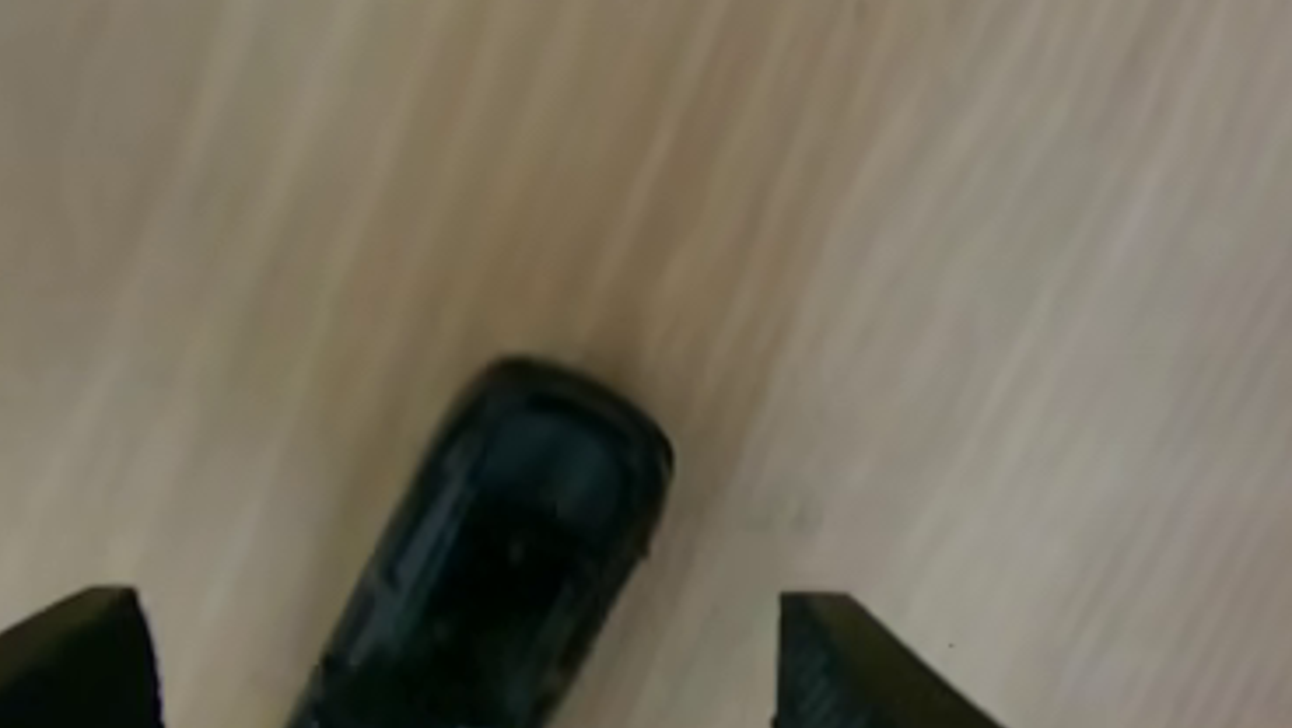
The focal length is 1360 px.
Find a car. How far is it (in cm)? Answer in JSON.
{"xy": [516, 537], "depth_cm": 15.4}
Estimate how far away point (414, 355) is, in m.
0.170
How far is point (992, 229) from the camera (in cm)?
16.7
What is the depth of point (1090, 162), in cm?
16.6
